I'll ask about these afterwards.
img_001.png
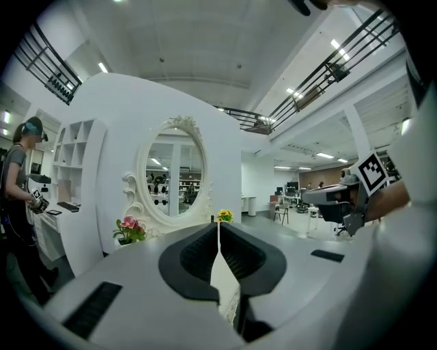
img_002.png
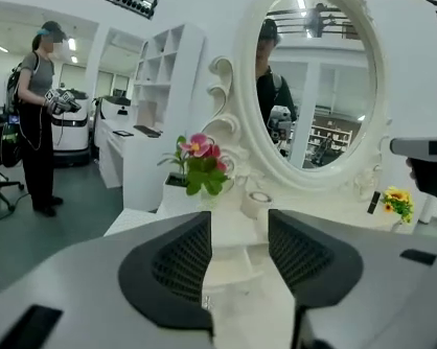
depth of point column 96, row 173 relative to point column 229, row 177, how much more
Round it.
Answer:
1.6 m
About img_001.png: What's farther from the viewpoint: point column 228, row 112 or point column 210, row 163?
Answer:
point column 228, row 112
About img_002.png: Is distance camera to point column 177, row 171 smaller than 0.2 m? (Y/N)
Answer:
N
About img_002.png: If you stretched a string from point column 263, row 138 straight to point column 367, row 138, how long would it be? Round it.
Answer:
0.4 m
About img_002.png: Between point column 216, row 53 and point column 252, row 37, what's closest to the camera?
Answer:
point column 252, row 37
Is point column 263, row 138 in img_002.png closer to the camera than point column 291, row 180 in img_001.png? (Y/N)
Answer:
Y
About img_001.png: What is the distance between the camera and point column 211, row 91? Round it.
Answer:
4.5 m
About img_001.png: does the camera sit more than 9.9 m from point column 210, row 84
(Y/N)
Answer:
N
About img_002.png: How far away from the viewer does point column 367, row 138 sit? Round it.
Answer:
0.4 m
